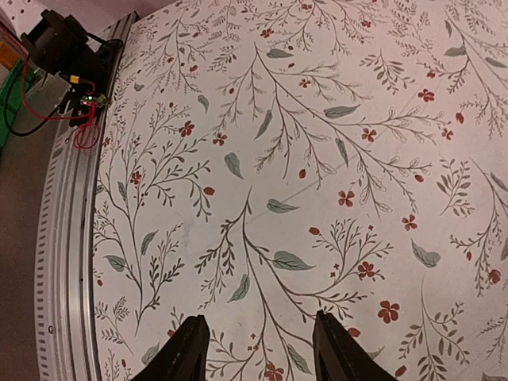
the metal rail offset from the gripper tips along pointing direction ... 53 mm
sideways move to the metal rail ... left 217 mm
